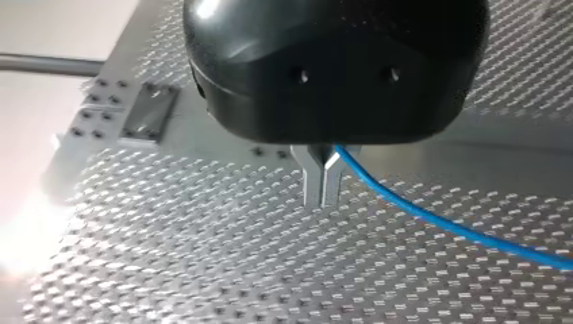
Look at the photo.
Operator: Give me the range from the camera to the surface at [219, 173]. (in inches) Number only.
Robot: 19.3
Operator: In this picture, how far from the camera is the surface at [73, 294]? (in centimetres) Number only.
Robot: 41.7
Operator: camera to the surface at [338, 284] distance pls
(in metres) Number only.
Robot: 0.408
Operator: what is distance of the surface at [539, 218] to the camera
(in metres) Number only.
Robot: 0.436
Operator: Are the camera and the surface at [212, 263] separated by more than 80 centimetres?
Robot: no
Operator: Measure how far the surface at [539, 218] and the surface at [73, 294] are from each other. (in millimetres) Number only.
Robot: 489
